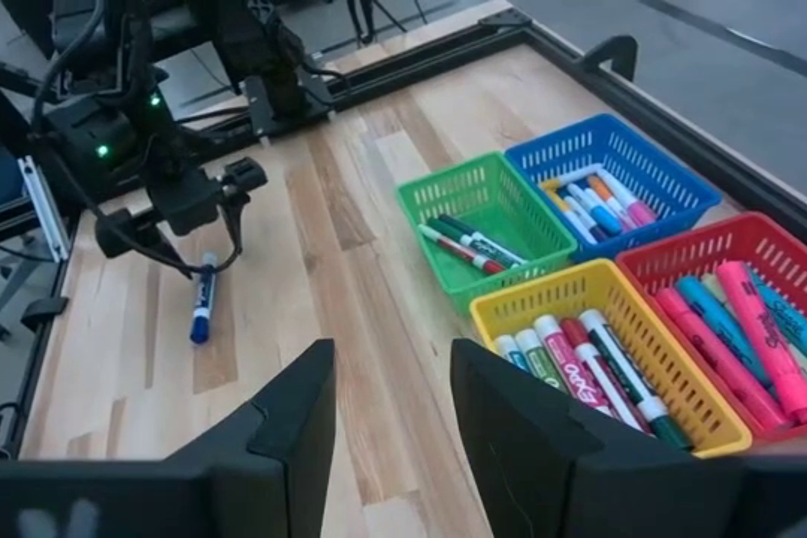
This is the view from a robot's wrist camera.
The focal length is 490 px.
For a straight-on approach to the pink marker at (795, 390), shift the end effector 26.5 centimeters right and 11.6 centimeters down.
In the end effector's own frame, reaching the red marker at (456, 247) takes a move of 9.5 centimeters right, 8.8 centimeters down and 35.5 centimeters forward.
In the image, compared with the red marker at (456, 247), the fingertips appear lower.
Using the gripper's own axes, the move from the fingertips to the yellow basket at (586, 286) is 17.5 centimeters right, 8.7 centimeters down and 25.2 centimeters forward.
